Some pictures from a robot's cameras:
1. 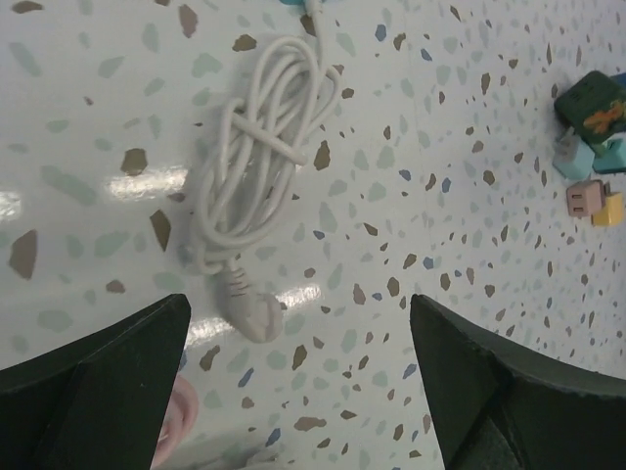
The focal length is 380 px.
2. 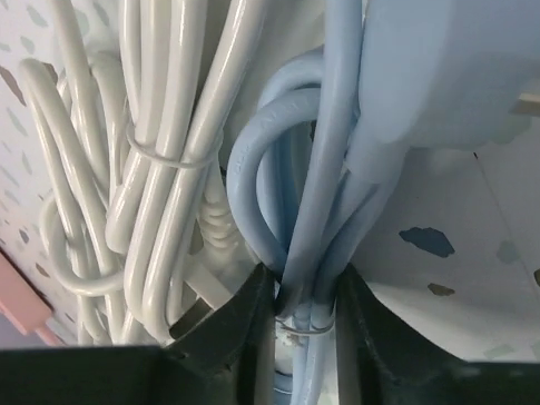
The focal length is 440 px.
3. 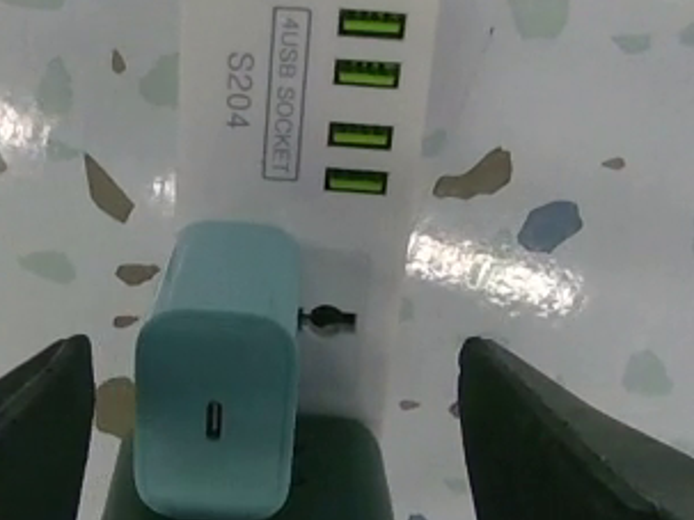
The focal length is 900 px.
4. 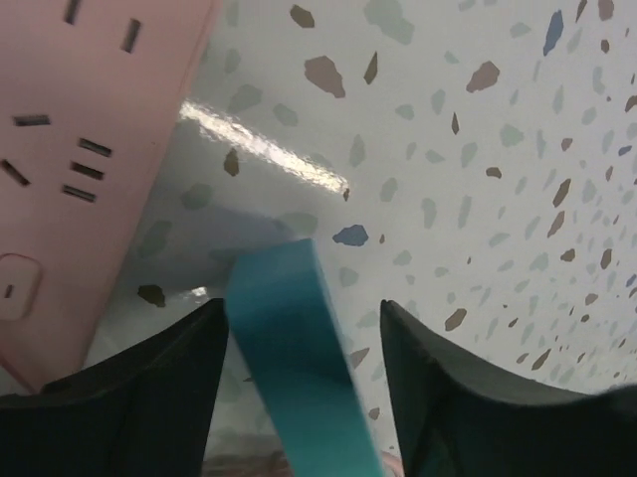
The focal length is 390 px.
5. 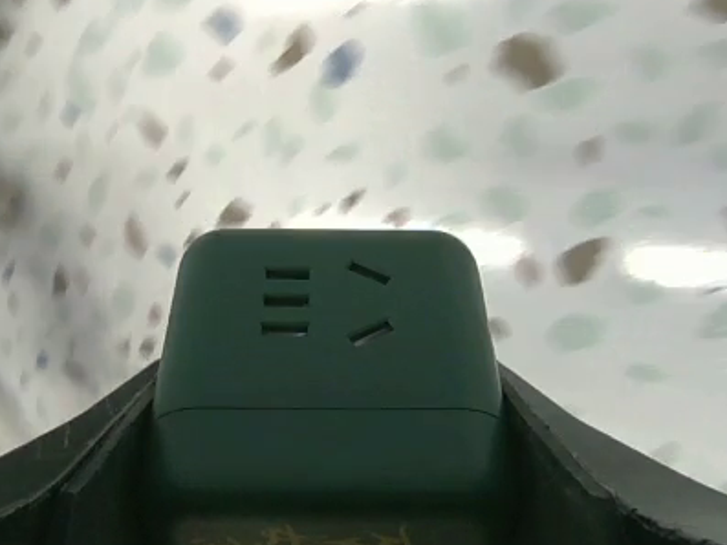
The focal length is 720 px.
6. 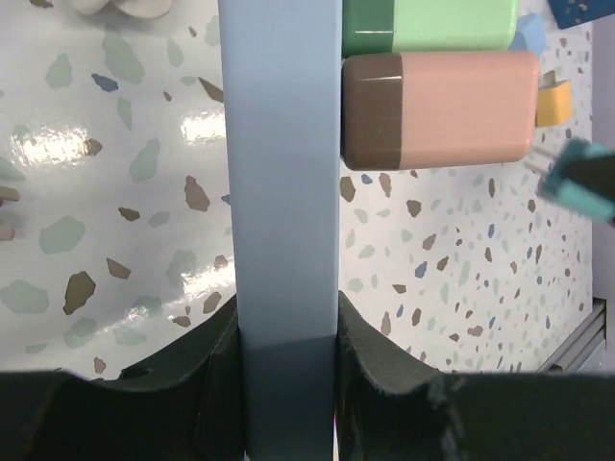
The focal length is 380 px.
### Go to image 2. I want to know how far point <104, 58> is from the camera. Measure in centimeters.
15.4 cm

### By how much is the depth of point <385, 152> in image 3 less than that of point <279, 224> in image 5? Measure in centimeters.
12.5 cm

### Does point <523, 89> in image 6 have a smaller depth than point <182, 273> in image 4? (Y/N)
Y

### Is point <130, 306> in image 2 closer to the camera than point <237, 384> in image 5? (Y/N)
N

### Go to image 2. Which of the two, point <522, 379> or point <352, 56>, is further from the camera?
point <352, 56>

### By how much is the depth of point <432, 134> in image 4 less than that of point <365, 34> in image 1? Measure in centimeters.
13.7 cm

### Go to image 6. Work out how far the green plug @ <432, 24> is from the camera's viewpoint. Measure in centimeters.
9.0 cm

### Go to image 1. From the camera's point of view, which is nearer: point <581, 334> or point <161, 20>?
point <161, 20>

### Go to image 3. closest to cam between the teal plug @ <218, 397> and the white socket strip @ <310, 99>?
the teal plug

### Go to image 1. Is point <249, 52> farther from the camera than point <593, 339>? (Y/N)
N

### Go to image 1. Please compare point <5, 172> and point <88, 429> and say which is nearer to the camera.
point <88, 429>

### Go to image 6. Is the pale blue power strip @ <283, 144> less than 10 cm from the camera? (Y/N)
Y

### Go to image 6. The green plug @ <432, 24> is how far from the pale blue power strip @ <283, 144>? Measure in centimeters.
4.8 cm

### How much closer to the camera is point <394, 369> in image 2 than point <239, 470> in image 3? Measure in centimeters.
9.9 cm

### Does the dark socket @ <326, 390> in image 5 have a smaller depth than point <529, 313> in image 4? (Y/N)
Y

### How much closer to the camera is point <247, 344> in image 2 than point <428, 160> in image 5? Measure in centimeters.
18.8 cm

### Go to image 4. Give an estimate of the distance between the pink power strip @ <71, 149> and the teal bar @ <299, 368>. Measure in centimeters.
10.2 cm

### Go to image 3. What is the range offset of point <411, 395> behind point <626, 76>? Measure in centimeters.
3.1 cm

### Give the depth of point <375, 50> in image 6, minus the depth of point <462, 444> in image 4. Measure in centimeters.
2.6 cm

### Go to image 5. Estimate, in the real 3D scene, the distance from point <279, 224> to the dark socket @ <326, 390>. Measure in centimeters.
20.9 cm

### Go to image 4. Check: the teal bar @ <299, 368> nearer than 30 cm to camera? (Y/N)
Y

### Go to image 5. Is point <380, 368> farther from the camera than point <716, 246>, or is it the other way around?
point <716, 246>

